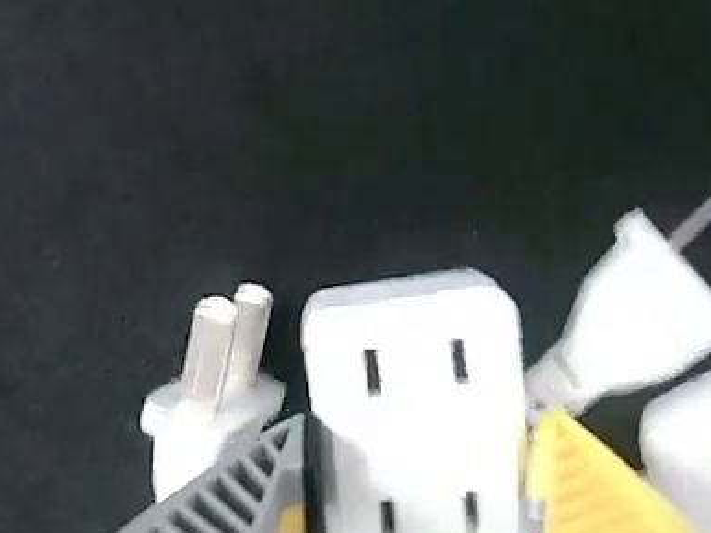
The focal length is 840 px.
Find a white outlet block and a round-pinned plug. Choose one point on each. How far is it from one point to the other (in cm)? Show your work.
White outlet block: at (415, 369), depth ~ 11.1 cm
Round-pinned plug: at (209, 379), depth ~ 12.2 cm
Gap in the image plane ~ 2.9 cm
Depth gap = 12.2 - 11.1 = 1.1 cm
Distance = sqrt(gap in the image plane**2 + depth gap**2) = sqrt(2.9**2 + 1.1**2) = 3.1 cm
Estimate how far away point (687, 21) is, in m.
0.13
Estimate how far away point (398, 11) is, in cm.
13.4
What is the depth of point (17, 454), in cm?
14.0
